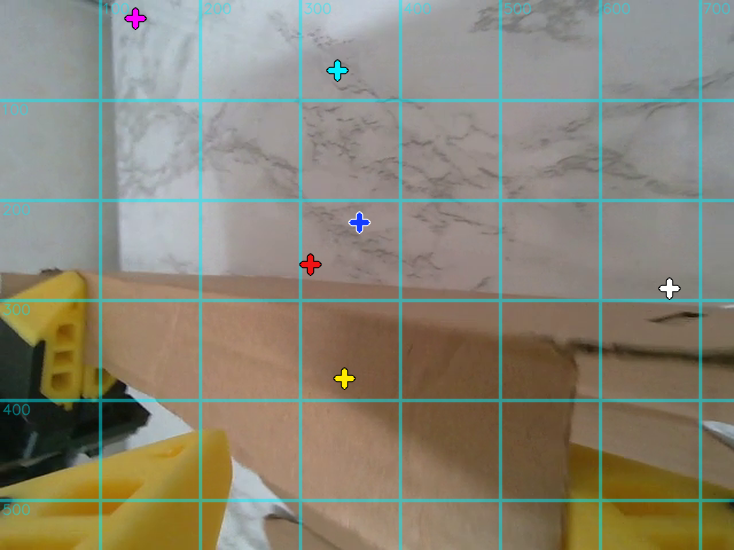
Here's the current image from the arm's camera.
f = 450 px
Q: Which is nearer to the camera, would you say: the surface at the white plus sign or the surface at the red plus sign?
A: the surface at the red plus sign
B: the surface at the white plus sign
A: B
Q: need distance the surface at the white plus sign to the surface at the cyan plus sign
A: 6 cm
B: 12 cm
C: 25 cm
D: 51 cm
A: C
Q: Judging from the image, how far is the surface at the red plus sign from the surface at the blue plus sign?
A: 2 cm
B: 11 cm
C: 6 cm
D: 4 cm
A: C
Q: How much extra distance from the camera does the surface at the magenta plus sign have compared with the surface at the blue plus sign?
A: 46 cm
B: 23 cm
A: B
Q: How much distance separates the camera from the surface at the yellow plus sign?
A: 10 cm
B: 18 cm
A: A
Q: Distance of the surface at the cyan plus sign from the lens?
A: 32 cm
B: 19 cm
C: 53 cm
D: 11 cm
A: A
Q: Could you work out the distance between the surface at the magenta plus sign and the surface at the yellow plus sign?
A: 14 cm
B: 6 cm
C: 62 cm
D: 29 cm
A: C
